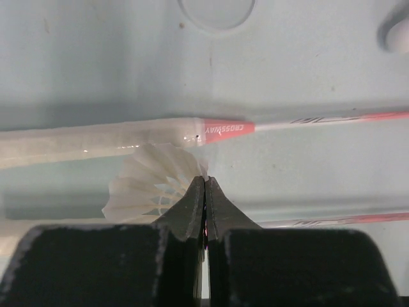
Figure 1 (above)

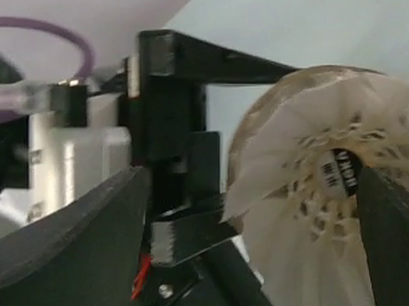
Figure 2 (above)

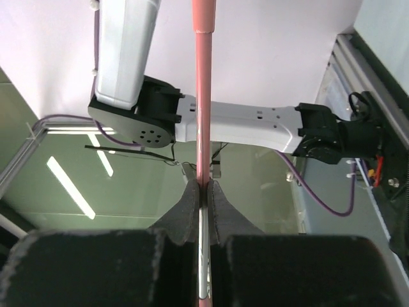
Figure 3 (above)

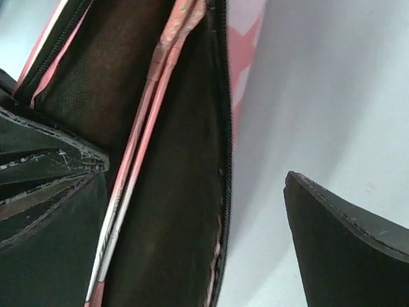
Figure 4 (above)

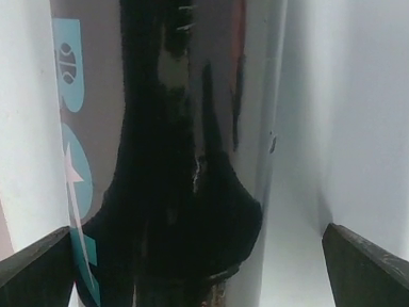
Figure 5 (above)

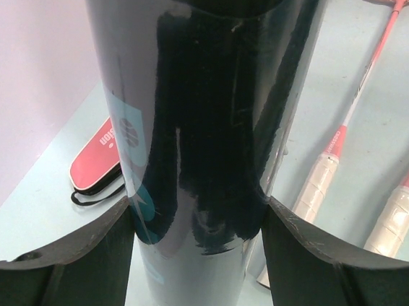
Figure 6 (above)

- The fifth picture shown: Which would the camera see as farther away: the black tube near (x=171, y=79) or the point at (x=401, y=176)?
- I'd go with the point at (x=401, y=176).
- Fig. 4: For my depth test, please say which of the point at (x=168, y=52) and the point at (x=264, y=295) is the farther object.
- It would be the point at (x=264, y=295).
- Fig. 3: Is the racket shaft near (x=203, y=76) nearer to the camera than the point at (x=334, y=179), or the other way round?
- Looks like the racket shaft near (x=203, y=76).
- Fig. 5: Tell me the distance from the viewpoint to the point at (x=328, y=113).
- The depth is 138mm.
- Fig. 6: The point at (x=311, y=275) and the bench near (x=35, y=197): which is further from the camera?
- Farther: the bench near (x=35, y=197)
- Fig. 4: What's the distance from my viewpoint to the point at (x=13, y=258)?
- Around 75mm.
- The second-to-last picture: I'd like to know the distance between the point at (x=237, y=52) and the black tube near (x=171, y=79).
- I'd say 17mm.
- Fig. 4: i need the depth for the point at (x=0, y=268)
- Roughly 71mm from the viewpoint.
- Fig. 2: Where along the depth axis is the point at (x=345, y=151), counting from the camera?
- It's about 158mm away.
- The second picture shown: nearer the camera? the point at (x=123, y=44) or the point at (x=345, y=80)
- Should be the point at (x=345, y=80).
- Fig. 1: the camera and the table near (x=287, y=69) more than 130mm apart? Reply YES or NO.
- YES
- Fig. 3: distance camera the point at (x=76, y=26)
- About 603mm from the camera.
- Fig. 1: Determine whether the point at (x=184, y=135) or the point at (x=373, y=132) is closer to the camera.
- The nearer one is the point at (x=184, y=135).
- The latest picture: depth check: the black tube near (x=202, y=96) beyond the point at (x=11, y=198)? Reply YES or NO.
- NO
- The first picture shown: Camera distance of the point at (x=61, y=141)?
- It's about 184mm away.
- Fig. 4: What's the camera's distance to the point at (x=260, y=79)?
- Somewhere near 312mm.
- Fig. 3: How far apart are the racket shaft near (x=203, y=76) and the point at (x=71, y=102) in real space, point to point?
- It comes to 820mm.
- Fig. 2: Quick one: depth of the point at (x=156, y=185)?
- About 274mm from the camera.
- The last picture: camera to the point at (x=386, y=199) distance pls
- Maybe 296mm.
